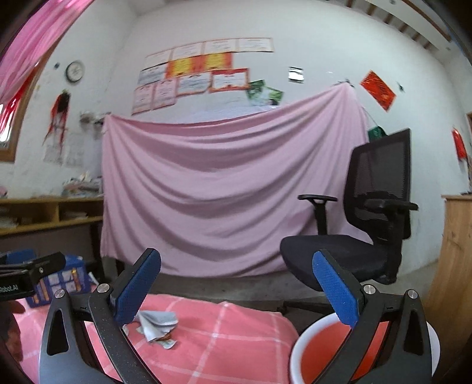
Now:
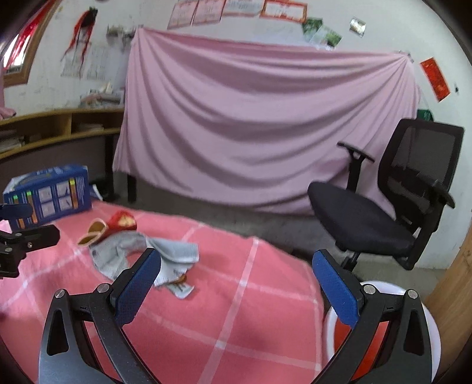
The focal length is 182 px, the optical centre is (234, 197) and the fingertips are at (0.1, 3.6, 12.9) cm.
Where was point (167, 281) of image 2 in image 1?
[156, 338]
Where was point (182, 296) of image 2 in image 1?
[168, 347]
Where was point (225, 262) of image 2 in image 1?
[201, 322]
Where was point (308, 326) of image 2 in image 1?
[269, 359]
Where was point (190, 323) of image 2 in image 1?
[174, 363]
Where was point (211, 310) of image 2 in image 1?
[190, 354]
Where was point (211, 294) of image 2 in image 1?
[190, 345]
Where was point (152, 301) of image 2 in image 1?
[147, 352]
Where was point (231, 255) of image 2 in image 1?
[205, 317]
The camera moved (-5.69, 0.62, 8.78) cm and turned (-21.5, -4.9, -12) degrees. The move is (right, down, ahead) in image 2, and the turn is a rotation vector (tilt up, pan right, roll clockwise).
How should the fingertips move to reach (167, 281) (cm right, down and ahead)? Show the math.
Same point in image 1: (156, 338)
Lens distortion: too large to triangulate
Estimated depth ≈ 17.6 cm
Right of the camera ≈ -7.4 cm
Down from the camera ≈ 9.4 cm
From the fingertips = (right, down, depth) − fingertips = (-7.4, 9.4, 17.6) − (0.1, 3.6, 12.9) = (-7.5, 5.8, 4.7) cm
Would the fingertips close on that exact spot? no
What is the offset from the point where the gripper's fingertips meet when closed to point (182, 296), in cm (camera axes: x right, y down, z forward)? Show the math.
Same point in image 1: (168, 347)
Lens distortion: too large to triangulate
Estimated depth ≈ 17.6 cm
Right of the camera ≈ -5.8 cm
Down from the camera ≈ 11.1 cm
From the fingertips = (right, down, depth) − fingertips = (-5.8, 11.1, 17.6) − (0.1, 3.6, 12.9) = (-5.9, 7.5, 4.7) cm
Would the fingertips close on that exact spot? no
